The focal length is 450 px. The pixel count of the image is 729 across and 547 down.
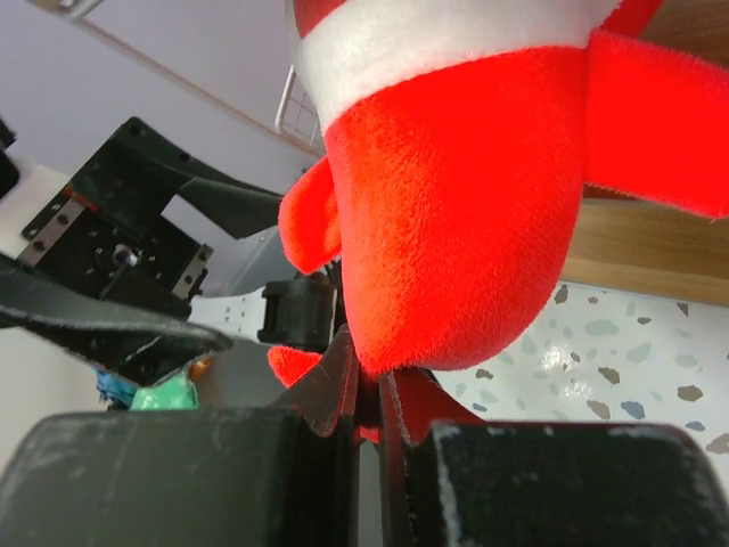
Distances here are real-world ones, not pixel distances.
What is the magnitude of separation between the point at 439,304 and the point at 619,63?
2.72 inches

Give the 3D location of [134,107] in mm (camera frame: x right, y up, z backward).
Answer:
(-288, 208, -535)

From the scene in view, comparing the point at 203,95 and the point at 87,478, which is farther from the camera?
the point at 203,95

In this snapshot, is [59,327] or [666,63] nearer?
[666,63]

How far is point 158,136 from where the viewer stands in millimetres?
282

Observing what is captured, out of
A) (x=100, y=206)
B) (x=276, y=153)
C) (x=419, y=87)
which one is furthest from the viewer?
(x=276, y=153)

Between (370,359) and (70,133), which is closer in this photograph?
(370,359)

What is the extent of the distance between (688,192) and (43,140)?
634mm

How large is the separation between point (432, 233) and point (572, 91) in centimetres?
4.5

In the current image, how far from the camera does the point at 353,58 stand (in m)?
0.101

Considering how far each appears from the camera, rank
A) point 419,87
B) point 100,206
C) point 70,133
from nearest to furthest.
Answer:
1. point 419,87
2. point 100,206
3. point 70,133

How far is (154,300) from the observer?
0.904 feet

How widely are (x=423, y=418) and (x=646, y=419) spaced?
36.4 centimetres

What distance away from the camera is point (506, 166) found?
9.8 cm

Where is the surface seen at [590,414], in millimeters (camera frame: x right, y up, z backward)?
(188, -116, -385)

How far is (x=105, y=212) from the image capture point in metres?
0.266

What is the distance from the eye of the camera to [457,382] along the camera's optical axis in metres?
0.475

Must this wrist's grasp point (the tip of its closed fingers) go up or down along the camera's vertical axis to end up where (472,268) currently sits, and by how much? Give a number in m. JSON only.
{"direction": "up", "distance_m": 0.021}

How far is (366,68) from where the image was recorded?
10.0 cm

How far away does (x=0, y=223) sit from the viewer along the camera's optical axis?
23.6cm

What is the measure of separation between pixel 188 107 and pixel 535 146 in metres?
0.571

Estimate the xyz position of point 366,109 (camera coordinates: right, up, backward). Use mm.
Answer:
(-2, 39, -102)

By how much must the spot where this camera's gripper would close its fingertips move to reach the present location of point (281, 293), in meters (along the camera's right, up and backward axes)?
(-0.094, 0.004, -0.319)

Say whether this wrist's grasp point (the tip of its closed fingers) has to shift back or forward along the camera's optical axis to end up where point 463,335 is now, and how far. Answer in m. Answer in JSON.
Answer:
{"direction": "back", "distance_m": 0.045}

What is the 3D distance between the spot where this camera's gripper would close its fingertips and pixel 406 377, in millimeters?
52

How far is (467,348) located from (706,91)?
7.8cm

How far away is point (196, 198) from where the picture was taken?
288 mm
